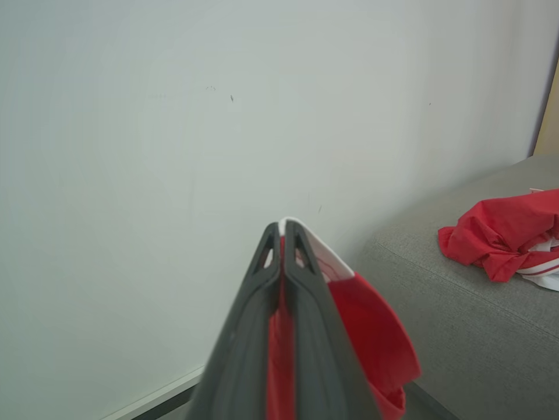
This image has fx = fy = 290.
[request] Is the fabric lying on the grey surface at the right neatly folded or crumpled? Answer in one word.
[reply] Crumpled
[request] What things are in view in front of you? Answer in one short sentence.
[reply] I can see my gripper, two pieces of red and white fabric, a grey upholstered surface and a pale wall.
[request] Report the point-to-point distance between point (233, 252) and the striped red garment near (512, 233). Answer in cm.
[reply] 45.4 centimetres
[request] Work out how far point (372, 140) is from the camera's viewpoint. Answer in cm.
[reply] 67.3 centimetres
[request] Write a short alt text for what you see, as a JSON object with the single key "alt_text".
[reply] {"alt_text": "Dark gripper fingers in front of red and white fabric, with a pale wall behind and more red fabric on a grey upholstered surface"}
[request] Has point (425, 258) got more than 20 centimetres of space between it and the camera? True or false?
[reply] True
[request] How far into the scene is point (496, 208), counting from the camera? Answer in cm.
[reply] 42.0 centimetres
